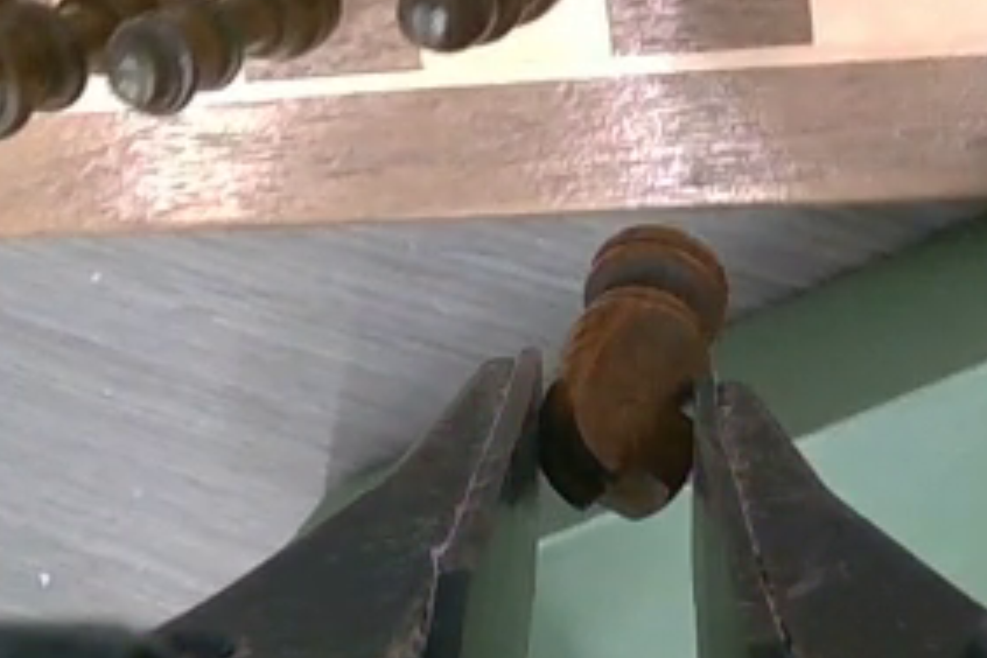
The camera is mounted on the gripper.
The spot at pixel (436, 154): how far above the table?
About 2.5 cm.
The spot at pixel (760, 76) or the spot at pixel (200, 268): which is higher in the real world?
The spot at pixel (760, 76).
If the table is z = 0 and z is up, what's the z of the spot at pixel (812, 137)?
About 2.5 cm.
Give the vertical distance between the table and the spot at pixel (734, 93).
About 2.5 cm.
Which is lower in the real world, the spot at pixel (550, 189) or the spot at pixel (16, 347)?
The spot at pixel (16, 347).
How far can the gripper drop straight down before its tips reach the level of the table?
About 9.6 cm.
